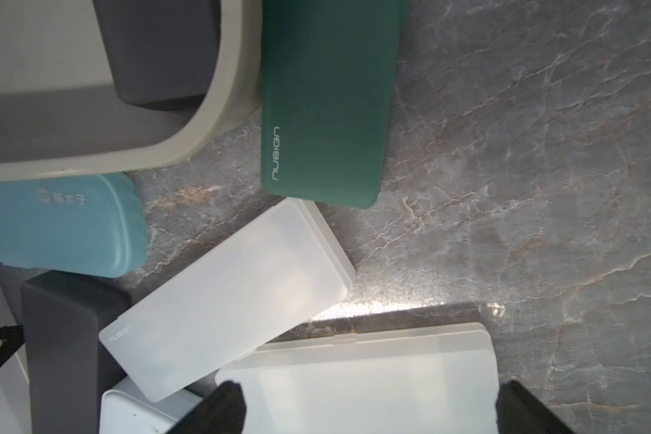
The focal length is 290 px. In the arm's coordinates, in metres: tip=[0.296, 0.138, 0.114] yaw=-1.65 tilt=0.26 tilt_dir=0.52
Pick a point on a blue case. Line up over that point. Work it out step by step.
Blue case: at (68, 223)
Going straight down, the gripper lands at: (390, 277)
Gap right in the image: about -0.225 m
Gap up in the image: about 0.030 m
Image right, in the arm's axes = (cos(yaw), sin(yaw)) = (cos(-1.65), sin(-1.65)) = (-0.079, -0.997)
Image up, in the arm's axes = (-sin(yaw), cos(yaw)) = (0.997, -0.079)
Move = gap right * image right + gap up * image up = -0.225 * (-0.079, -0.997) + 0.030 * (0.997, -0.079) = (0.048, 0.222) m
Goal = tip + move = (0.296, 0.138) + (0.048, 0.222) = (0.344, 0.360) m
Distance to move = sqrt(0.048^2 + 0.222^2) = 0.227 m
Lined up before the move (within 0.02 m)? 0.227 >= 0.02, so no
